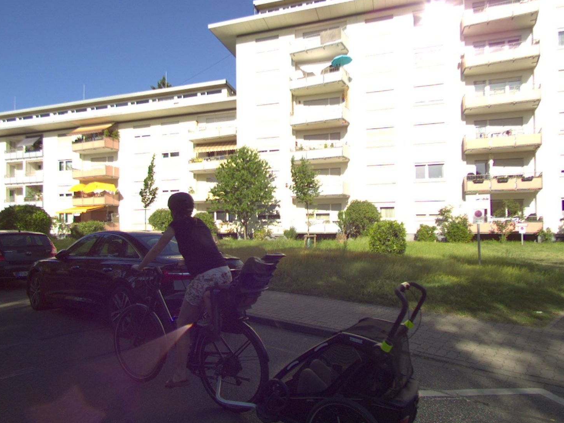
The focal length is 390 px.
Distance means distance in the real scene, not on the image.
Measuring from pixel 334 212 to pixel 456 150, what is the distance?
9635mm

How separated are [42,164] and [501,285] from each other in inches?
1805

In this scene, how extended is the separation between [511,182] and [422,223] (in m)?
6.00

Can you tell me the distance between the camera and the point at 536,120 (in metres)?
27.3

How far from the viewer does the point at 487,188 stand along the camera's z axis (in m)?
26.6

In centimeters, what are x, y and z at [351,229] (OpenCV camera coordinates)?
(512, 130, 2925)

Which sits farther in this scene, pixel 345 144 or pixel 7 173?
pixel 7 173

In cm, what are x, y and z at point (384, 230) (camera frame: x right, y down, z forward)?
(395, 72, 1528)

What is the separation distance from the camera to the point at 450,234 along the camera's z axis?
2596 cm

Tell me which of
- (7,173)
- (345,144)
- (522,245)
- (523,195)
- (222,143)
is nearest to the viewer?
(522,245)

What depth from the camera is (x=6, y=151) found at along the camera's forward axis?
1688 inches

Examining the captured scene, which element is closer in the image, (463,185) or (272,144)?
(463,185)

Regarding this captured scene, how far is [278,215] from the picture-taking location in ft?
105

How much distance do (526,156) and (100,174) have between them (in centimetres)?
3771

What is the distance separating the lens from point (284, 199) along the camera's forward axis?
31.7 meters

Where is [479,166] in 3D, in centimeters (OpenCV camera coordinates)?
(1389, -308, 2842)

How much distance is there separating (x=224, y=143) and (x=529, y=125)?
22.8 meters

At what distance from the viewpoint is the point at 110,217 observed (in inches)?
1535

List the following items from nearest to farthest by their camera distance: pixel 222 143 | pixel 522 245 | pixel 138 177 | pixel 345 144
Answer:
1. pixel 522 245
2. pixel 345 144
3. pixel 222 143
4. pixel 138 177

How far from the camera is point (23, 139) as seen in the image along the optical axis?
4177 centimetres

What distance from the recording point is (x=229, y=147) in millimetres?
35462

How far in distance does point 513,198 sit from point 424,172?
6793 mm

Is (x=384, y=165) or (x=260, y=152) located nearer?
(x=384, y=165)
